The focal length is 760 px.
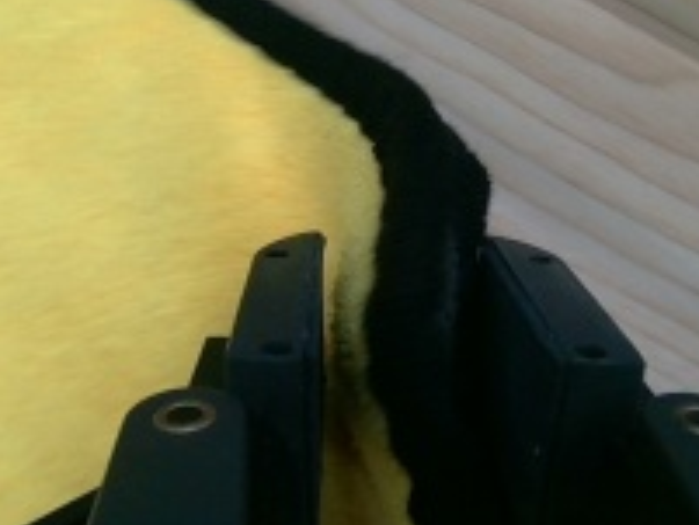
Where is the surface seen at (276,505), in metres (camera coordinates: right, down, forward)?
(-0.007, 0.024, 0.072)

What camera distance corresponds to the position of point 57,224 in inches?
4.03

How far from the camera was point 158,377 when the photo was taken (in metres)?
0.09

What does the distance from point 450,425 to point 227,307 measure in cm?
3.3

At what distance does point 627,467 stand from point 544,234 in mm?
69

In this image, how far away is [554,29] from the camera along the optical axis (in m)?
0.17

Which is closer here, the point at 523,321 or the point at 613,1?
the point at 523,321

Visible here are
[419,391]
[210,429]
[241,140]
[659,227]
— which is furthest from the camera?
[659,227]

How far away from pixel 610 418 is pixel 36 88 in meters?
0.10

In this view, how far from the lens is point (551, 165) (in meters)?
0.14

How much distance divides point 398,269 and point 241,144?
0.04 meters

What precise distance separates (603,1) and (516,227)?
0.230 ft

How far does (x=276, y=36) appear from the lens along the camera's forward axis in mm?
137

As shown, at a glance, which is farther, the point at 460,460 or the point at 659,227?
the point at 659,227

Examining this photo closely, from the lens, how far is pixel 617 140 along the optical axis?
0.490ft

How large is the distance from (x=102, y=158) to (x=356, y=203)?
3.8 centimetres

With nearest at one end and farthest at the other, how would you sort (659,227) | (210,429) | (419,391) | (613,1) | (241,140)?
1. (210,429)
2. (419,391)
3. (241,140)
4. (659,227)
5. (613,1)

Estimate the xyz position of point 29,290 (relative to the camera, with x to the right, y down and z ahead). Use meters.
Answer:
(-0.041, 0.004, 0.096)

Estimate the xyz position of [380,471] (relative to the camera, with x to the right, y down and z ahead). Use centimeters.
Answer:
(0.4, 2.4, 8.8)

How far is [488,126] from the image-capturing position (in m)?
0.15

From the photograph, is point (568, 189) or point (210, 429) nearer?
point (210, 429)

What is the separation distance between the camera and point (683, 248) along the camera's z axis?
0.14 m

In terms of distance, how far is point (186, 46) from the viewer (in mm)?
131
